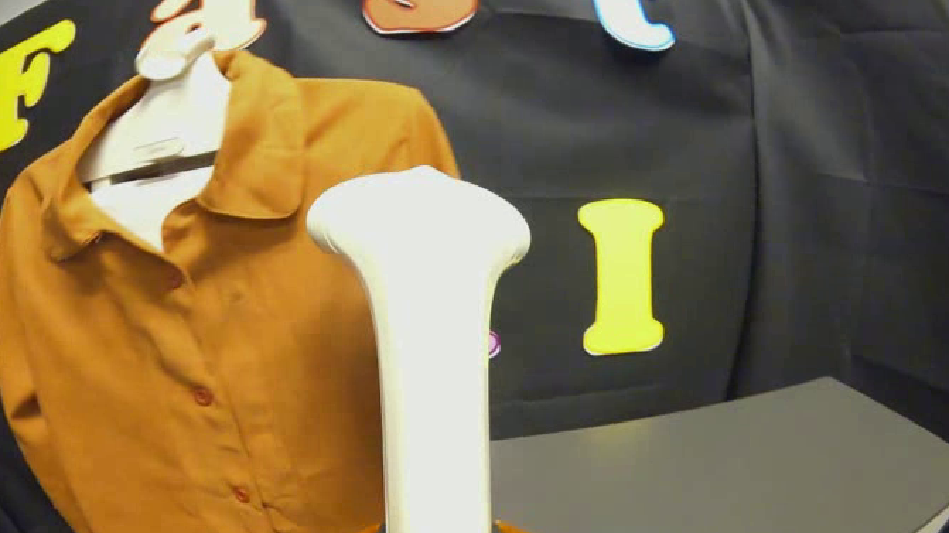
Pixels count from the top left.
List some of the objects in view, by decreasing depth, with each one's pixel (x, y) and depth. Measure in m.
yellow letter: [623, 231]; 0.759 m
white clothes hanger: [180, 118]; 0.278 m

